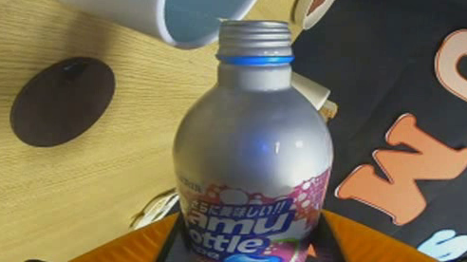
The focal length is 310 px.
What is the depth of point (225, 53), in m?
0.11
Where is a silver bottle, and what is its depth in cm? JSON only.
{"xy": [253, 139], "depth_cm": 10.2}
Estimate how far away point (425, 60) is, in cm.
62.0
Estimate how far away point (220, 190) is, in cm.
10.5
